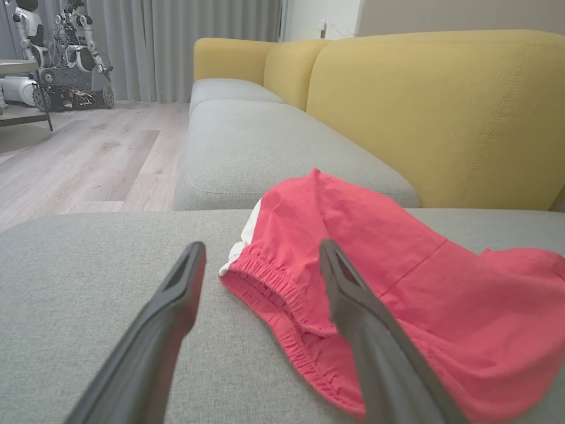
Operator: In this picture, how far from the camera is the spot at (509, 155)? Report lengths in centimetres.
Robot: Looks like 61.3 centimetres.
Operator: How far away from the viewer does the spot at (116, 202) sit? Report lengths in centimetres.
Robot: The spot at (116, 202) sits about 114.7 centimetres away.
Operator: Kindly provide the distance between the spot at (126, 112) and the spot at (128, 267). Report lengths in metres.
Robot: It comes to 2.972 metres.
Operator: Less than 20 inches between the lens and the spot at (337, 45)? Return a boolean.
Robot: False
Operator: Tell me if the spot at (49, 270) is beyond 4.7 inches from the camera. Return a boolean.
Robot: True
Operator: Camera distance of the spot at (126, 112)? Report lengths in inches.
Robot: About 106.7 inches from the camera.
